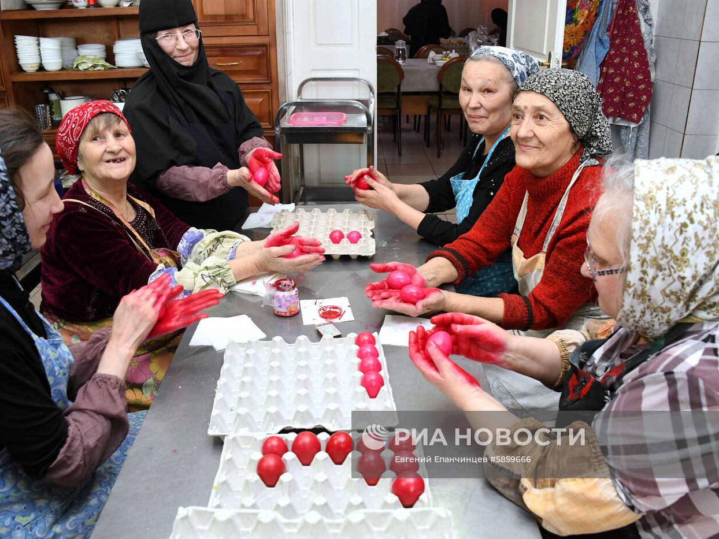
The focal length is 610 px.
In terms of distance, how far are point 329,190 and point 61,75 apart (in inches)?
80.6

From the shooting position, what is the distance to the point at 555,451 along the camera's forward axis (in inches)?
44.3

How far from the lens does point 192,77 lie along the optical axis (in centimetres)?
273

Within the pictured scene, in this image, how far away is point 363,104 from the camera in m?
4.36

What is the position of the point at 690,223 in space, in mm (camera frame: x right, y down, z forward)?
(527, -73, 979)

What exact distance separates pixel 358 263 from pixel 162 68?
1270mm

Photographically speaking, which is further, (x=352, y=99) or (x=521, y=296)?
(x=352, y=99)

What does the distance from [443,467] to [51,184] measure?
1032mm

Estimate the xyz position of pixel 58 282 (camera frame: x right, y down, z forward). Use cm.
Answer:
(-96, 4, 194)

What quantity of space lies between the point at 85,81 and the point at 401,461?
4383mm

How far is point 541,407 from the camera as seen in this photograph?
168 cm

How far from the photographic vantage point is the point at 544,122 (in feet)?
6.04

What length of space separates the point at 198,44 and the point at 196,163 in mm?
547

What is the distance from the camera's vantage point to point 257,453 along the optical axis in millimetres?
1188

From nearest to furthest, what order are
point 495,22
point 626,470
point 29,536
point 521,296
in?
point 626,470
point 29,536
point 521,296
point 495,22

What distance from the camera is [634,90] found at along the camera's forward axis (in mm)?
4018

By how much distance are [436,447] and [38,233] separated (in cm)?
99

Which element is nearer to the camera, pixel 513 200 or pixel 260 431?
pixel 260 431

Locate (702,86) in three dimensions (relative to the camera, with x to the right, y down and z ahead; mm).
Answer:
(2033, -1083, 3654)

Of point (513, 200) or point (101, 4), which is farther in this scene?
point (101, 4)

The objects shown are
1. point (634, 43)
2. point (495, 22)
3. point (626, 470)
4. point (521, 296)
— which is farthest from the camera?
point (495, 22)

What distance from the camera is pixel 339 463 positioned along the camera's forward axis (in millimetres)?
1217

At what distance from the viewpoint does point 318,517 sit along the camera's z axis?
3.41 ft
